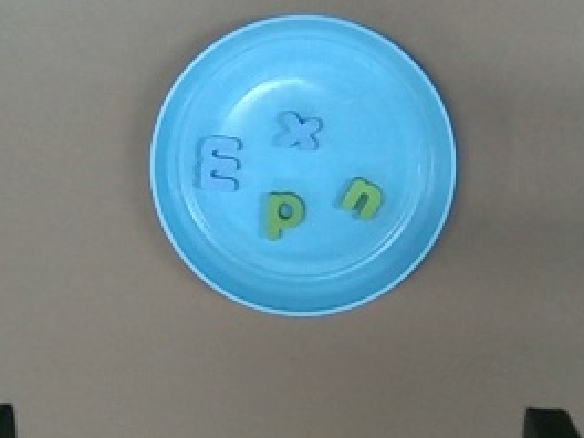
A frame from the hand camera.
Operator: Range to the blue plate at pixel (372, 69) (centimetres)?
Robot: 56.2 centimetres
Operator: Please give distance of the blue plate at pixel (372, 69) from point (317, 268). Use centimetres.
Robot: 14.1 centimetres
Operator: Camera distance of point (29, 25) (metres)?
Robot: 0.563 metres
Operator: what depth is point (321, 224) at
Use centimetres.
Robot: 59.1 centimetres
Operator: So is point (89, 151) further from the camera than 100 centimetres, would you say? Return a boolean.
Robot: false
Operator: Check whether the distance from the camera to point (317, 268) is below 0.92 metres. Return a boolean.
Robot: true
